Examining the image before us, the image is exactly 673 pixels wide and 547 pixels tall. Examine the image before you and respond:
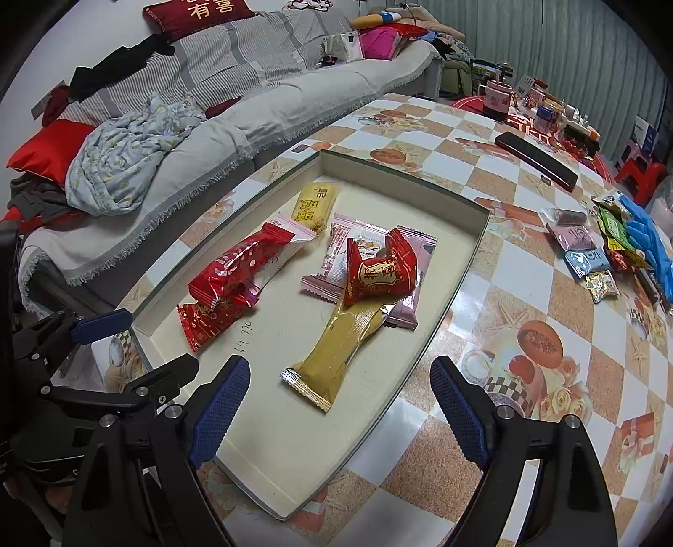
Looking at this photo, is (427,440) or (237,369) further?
(427,440)

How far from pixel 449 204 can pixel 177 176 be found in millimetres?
834

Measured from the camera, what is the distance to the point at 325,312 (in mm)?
200

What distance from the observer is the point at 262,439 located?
15.3 cm

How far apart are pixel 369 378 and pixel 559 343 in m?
0.173

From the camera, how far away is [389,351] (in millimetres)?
180

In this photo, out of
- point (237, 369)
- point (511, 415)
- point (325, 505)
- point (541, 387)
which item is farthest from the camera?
point (541, 387)

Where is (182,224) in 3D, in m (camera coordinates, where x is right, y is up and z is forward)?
(-0.558, 0.225, 0.784)

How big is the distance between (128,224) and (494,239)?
92.2 centimetres

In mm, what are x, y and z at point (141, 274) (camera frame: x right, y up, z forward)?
(-702, 49, 726)

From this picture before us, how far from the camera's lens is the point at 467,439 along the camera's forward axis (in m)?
0.070

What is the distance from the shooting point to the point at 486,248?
22.3 cm

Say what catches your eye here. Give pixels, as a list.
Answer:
- loose snacks [589,261]

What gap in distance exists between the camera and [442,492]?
0.122m

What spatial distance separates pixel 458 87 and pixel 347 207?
2.412 metres

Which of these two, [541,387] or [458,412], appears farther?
[541,387]

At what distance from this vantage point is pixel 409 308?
181mm

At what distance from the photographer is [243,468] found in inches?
5.55
